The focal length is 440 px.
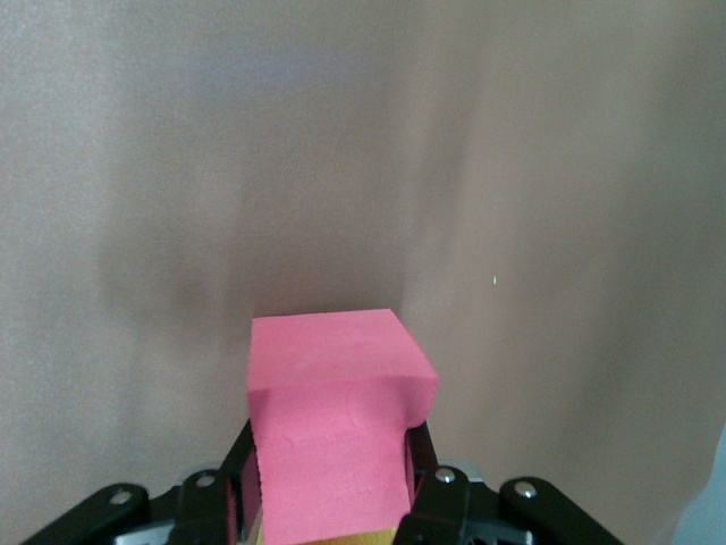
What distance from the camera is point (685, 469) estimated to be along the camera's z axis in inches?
15.59

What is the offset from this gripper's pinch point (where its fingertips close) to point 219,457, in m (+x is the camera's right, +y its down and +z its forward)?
(-0.052, 0.019, 0.024)

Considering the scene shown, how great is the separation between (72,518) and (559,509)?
0.11 m

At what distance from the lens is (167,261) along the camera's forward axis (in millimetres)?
161

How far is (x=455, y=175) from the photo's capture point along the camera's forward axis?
0.684 ft

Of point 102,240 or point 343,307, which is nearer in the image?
point 102,240

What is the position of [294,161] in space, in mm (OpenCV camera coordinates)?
(-28, -44, 173)

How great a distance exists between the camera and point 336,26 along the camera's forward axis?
6.61 inches

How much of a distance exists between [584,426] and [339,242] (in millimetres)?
235

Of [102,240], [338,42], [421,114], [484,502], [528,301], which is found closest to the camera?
[484,502]

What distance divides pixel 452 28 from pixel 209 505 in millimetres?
198

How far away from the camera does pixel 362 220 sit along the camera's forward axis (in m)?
0.19

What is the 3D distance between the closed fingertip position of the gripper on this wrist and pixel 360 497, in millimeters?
31

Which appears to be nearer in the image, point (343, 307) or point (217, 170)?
point (217, 170)

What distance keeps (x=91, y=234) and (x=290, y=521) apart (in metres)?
0.12

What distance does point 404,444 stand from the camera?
0.14m

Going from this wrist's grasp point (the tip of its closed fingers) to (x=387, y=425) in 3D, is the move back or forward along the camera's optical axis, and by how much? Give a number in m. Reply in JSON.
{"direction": "back", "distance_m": 0.032}

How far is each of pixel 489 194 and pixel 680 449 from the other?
0.33m

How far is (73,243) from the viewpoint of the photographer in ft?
0.48

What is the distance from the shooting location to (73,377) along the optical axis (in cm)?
15.5

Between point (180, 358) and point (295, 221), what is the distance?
70 millimetres

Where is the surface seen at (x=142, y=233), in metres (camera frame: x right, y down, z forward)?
(-0.079, -0.015, 0.155)

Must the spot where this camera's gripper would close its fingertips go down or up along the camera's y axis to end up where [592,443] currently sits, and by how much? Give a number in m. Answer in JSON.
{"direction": "down", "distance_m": 0.063}

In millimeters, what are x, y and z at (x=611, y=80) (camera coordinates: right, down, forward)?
(136, -107, 240)

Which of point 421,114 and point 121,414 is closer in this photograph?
point 121,414

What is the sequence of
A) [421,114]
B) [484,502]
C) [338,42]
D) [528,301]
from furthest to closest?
[528,301] → [421,114] → [338,42] → [484,502]

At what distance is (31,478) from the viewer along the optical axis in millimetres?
157
